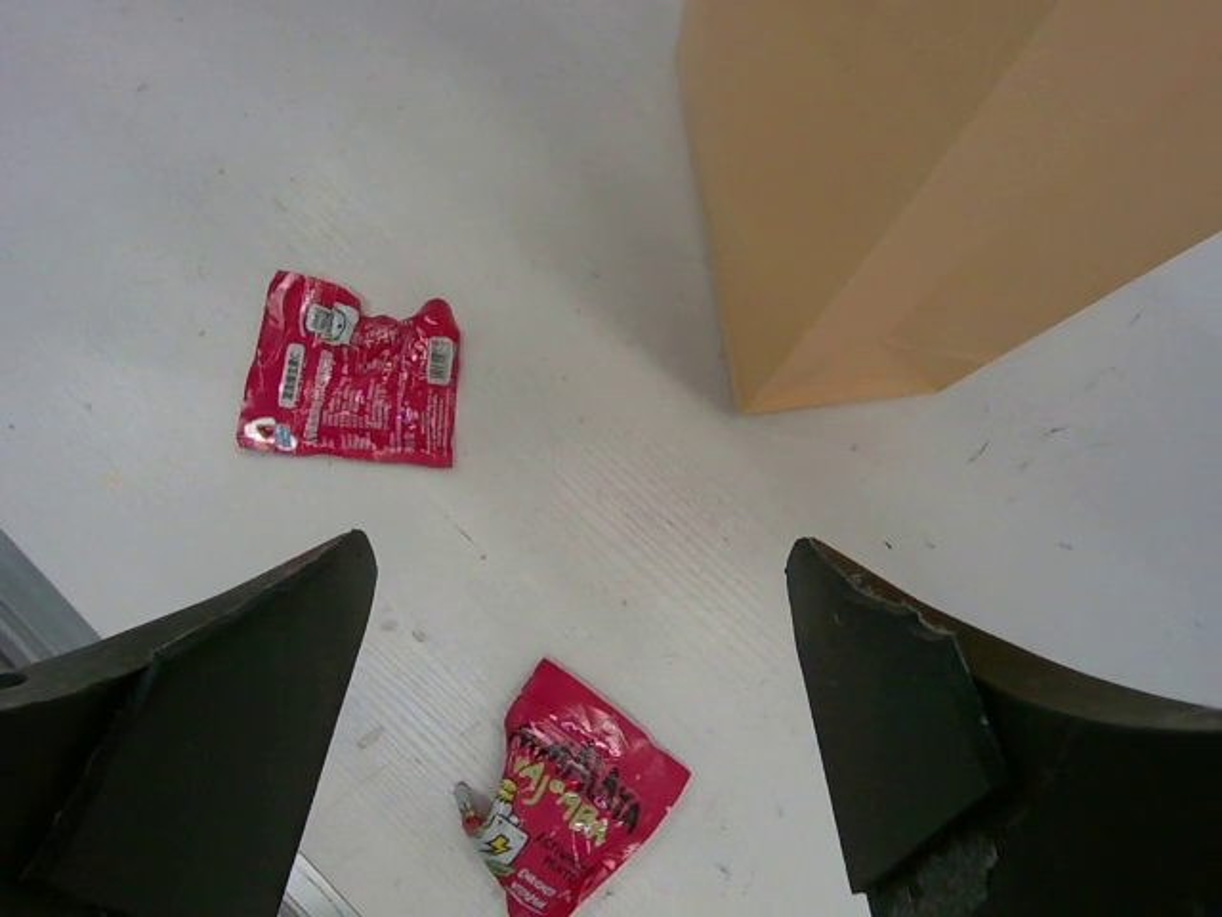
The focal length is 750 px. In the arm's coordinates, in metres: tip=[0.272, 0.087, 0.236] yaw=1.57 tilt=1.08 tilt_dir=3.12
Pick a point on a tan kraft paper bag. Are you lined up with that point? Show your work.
Tan kraft paper bag: pixel (936, 176)
Spot straight below the gripper: (578, 591)
Offset right in the image ≈ 0.083 m
Offset up in the image ≈ 0.091 m
Image right, in the arm's axes = (cos(yaw), sin(yaw)) = (cos(1.57), sin(1.57)) = (0.001, 1.000)
Image up, in the arm's axes = (-sin(yaw), cos(yaw)) = (-1.000, 0.001)
Move = offset right × image right + offset up × image up = 0.083 × (0.001, 1.000) + 0.091 × (-1.000, 0.001) = (-0.091, 0.083) m
New position = tip + move = (0.272, 0.087) + (-0.091, 0.083) = (0.181, 0.170) m
Length of the move = √((-0.091)² + 0.083²) = 0.123 m
Lined up (within 0.02 m)? 0.123 ≥ 0.02, so no
